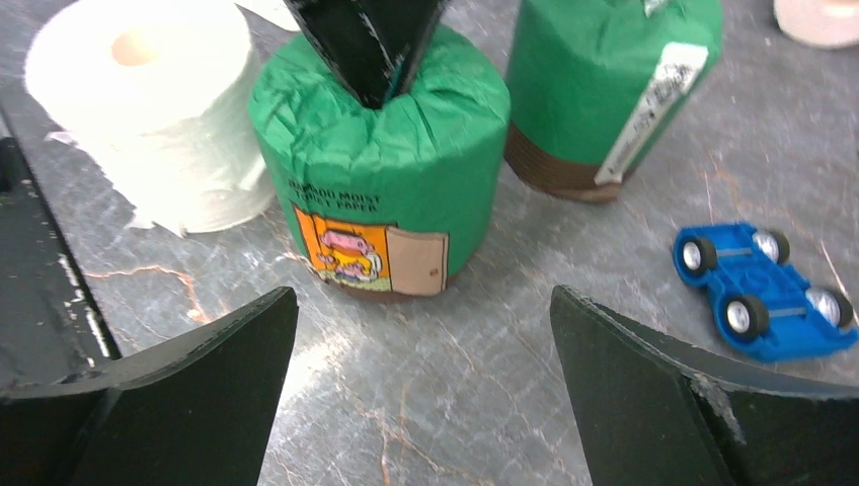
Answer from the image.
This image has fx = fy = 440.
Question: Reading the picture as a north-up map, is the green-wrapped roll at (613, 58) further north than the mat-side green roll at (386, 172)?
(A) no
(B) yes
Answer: B

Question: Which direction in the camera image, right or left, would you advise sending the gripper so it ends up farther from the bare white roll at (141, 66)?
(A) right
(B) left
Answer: A

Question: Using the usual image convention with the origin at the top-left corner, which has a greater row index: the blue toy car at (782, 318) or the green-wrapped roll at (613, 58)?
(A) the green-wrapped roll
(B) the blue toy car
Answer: B

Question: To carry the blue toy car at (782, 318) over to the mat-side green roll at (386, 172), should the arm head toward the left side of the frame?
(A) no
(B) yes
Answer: B

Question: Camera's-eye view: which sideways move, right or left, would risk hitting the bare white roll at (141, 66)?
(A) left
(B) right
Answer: A

